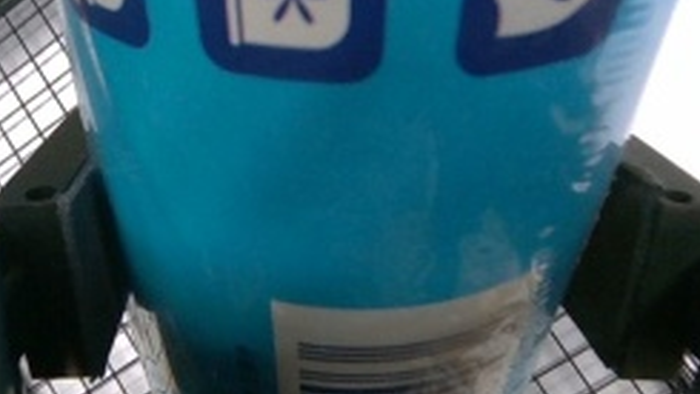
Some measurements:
### Who's farther from the camera here, the point at [638, 295] or the point at [50, 49]?
the point at [50, 49]

### What is the Euclidean distance between the point at [652, 389] and the point at [612, 312] (cm)?
14.9 centimetres

### Can you tell how far the point at [64, 358] is from the camera (cm)?
7.8 centimetres

### Please tell me whether the point at [612, 312] or the point at [652, 389] is farther from the camera.
the point at [652, 389]

### depth of the point at [695, 306]
Answer in cm.
8.3 centimetres

